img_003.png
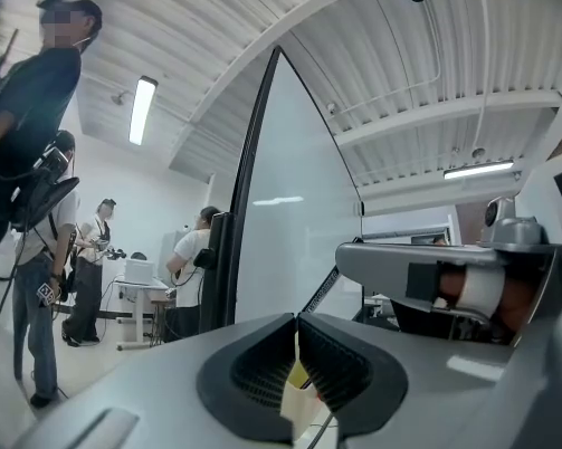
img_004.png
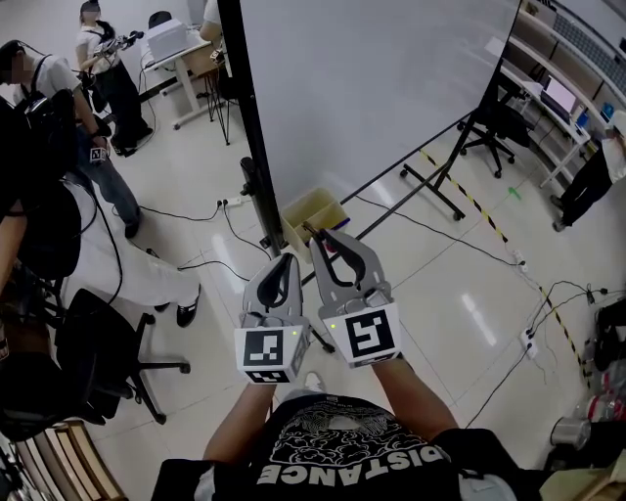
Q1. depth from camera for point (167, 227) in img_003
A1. Roughly 284 cm.

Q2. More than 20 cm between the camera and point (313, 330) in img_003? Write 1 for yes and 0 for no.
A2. 0

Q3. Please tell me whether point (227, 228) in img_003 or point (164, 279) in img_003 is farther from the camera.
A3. Point (164, 279) in img_003.

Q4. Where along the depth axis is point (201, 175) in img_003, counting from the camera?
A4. Roughly 350 cm.

